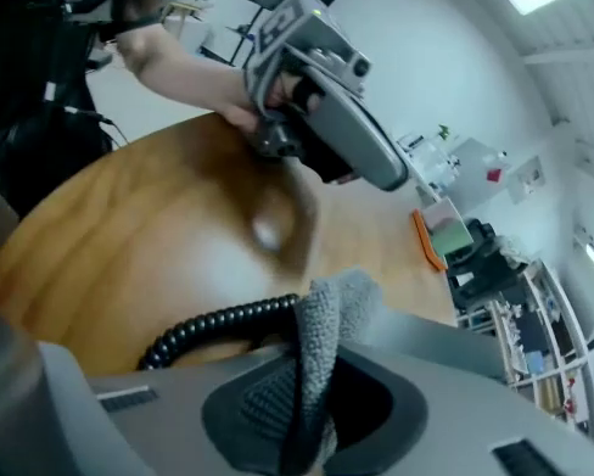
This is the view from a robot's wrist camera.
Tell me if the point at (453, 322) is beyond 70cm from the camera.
no
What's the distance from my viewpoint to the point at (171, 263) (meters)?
0.102m
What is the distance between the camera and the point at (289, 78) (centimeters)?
13.1cm
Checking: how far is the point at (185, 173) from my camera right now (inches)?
5.4in
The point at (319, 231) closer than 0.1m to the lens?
no
